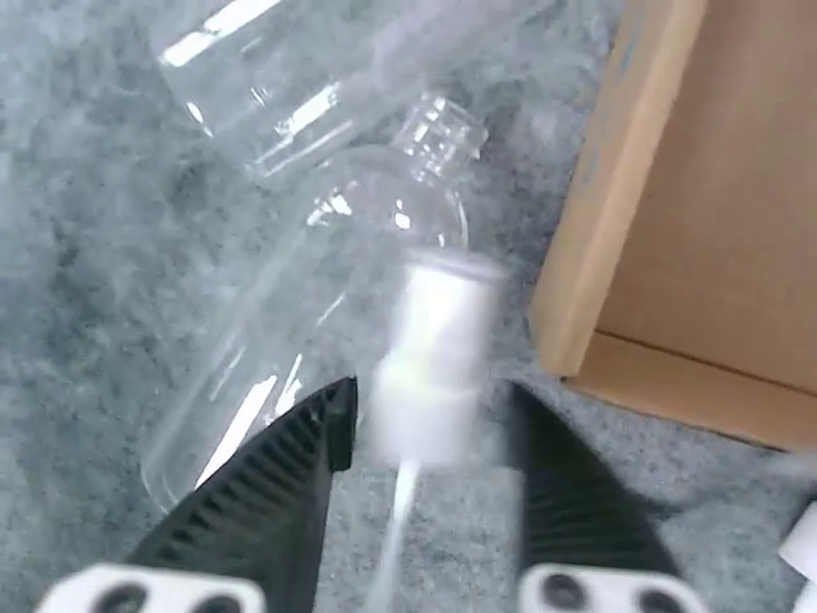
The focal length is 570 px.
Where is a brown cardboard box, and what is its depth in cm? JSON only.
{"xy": [673, 309], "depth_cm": 15.0}
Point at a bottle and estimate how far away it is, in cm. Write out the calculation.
Location: (310, 326)
Edges: (162, 506), (461, 109)
Size in the image = sqrt((461 - 162)^2 + (506 - 109)^2) = 497 px
Real size ≈ 14.7 cm
Distance from the camera = focal length * real size / size in the image = 570 * 14.7 / 497 = 16.9 cm
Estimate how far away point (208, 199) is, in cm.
15.8
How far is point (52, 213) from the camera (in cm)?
16.4
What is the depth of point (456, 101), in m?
0.145
